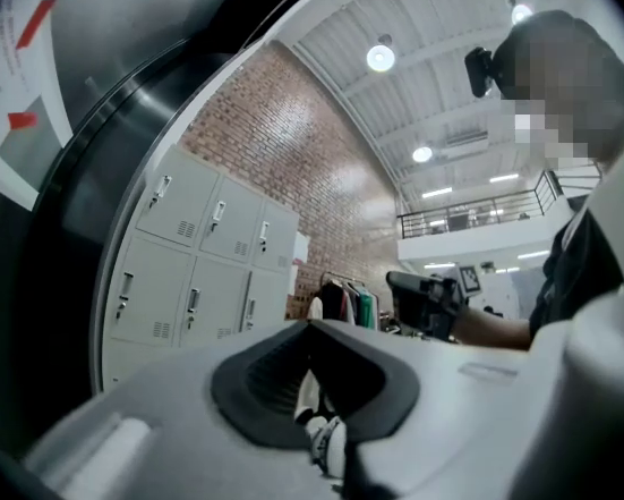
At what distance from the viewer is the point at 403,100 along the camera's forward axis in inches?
119.19

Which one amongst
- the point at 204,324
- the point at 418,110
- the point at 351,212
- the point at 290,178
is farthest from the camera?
the point at 418,110

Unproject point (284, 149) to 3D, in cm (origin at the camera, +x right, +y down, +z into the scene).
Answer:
(-28.8, -111.5, 168.3)

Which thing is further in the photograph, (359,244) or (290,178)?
(359,244)

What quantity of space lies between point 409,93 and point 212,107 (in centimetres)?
437.8

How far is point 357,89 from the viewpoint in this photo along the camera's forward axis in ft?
9.285

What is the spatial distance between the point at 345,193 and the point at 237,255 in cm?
222.2

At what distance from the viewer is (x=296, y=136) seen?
184.4 cm

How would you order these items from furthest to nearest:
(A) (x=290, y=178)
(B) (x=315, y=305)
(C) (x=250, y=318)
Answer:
(A) (x=290, y=178) > (B) (x=315, y=305) > (C) (x=250, y=318)

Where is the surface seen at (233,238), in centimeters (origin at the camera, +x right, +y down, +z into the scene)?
(-39.6, -5.5, 81.0)

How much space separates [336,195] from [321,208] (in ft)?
1.604

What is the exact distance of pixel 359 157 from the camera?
3.295 meters

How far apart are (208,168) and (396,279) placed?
0.921 m

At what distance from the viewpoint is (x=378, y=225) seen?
3644mm

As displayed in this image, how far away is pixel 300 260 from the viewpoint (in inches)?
67.04

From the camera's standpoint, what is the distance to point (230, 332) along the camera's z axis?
0.741m

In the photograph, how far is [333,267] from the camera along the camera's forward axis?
216.0 cm

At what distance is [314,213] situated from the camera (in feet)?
6.426

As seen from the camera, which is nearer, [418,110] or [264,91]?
[264,91]

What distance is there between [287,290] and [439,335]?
2.897ft

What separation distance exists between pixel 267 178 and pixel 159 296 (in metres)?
1.318

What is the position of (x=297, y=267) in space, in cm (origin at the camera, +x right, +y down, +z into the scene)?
(-14.4, 16.9, 167.3)

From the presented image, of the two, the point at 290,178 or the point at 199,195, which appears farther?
the point at 290,178
